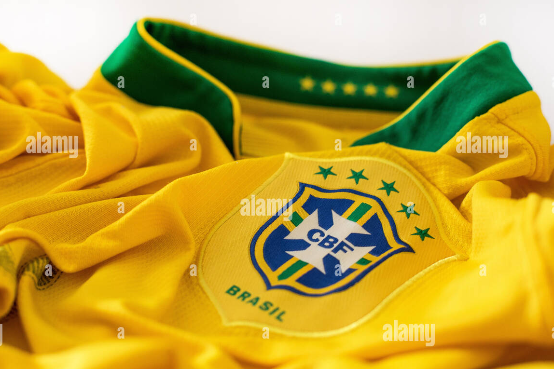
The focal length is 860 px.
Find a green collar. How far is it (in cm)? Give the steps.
Pixel: (308, 81)
Edge pixels: (103, 66), (530, 88)
Size in pixels = √((530 − 103)² + (88 − 66)²) = 428 px
True size ≈ 18.3 cm
Depth = focal length × true size / size in pixels = 860 × 18.3 / 428 = 36.8 cm
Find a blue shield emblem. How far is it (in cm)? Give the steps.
Pixel: (325, 241)
Edge pixels: (252, 260), (394, 223)
Size in pixels = √((394 − 252)² + (260 − 223)²) = 147 px
True size ≈ 5.0 cm
Depth = focal length × true size / size in pixels = 860 × 5.0 / 147 = 29.3 cm
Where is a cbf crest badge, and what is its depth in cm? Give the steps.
Pixel: (322, 244)
Edge pixels: (201, 285), (435, 204)
Size in pixels = √((435 − 201)² + (285 − 204)²) = 248 px
True size ≈ 8.5 cm
Depth = focal length × true size / size in pixels = 860 × 8.5 / 248 = 29.5 cm
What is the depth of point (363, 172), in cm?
31.8
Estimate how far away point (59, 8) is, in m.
0.461
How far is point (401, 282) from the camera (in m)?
0.281
